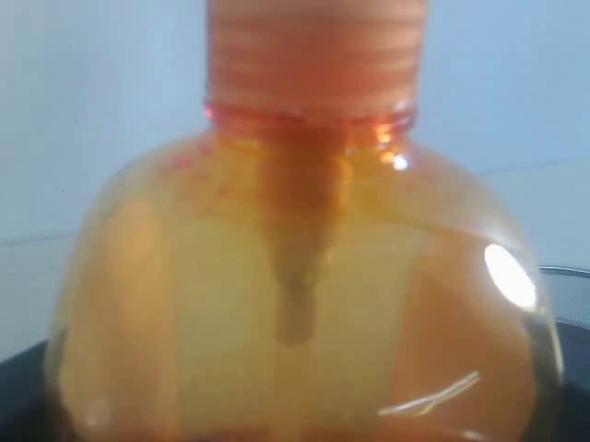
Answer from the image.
**Question:** I want to know how far the spot at (472, 52) is from the camera. In millimeters, please. Answer in JSON.
**Answer:** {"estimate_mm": 501}

**Question:** The spot at (419, 130) to the spot at (548, 157), how far? In millimeters, please. Answer in JSON.
**Answer:** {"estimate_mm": 235}

**Question:** Calculate the distance from the spot at (21, 254) to the spot at (76, 194). In millimeters, please. Answer in JSON.
**Answer:** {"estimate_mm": 70}

**Question:** what depth is the spot at (548, 157) at
In millimeters, please. Answer in JSON.
**Answer:** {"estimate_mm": 637}

**Question:** Report the depth value at the spot at (419, 130). In millimeters, please. Answer in JSON.
**Answer:** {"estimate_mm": 530}

**Question:** Judging from the image, how far is the spot at (472, 52) from the spot at (150, 144)? In millimeters, please. Answer in JSON.
**Answer:** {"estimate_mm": 355}

